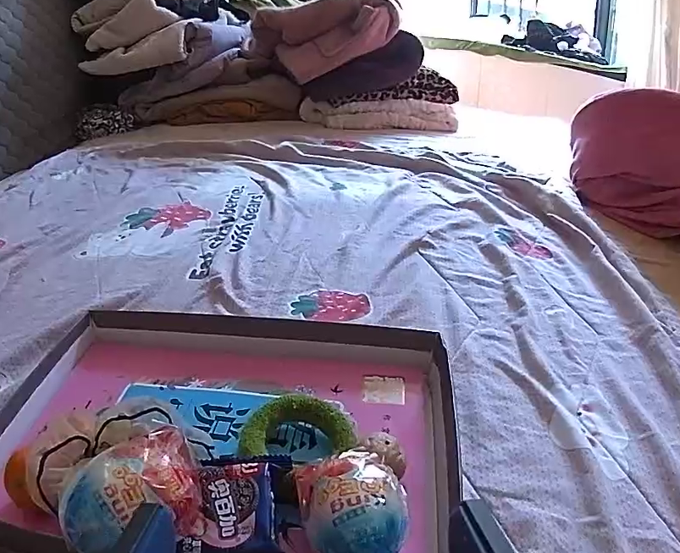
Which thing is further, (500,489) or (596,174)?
(596,174)

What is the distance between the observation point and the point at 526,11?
298.0 cm

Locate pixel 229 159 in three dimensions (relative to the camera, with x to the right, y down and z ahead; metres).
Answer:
(-0.188, -0.209, 0.883)

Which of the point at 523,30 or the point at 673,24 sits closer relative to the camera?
the point at 673,24

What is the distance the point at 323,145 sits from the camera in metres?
0.984

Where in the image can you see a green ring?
(297, 411)

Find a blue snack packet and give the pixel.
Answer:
(236, 509)

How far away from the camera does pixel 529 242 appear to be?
0.624 metres

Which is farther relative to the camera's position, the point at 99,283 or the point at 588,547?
the point at 99,283

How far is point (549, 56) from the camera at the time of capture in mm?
2549

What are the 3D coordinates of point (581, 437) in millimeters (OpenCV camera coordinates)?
(169, 105, 321)

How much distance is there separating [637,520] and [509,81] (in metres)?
2.765

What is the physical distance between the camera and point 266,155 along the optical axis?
89.7cm

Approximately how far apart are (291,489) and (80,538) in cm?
12.4

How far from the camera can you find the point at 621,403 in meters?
0.369

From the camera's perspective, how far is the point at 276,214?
2.167 feet

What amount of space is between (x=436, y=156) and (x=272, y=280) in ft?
1.633

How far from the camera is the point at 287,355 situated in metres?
0.410

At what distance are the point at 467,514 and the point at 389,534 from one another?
0.451 feet
